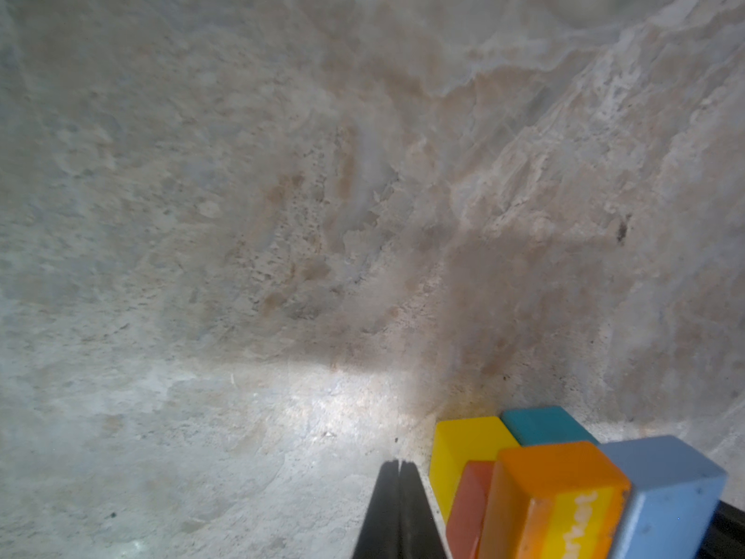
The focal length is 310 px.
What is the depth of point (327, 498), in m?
0.132
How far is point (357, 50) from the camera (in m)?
0.089
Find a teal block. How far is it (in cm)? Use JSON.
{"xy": [538, 426], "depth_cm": 13.1}
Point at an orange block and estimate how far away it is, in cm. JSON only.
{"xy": [560, 487], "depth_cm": 7.2}
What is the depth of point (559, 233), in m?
0.119
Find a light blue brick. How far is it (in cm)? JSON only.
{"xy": [678, 482], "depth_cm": 7.8}
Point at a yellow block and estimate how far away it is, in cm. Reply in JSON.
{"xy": [467, 439], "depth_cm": 12.3}
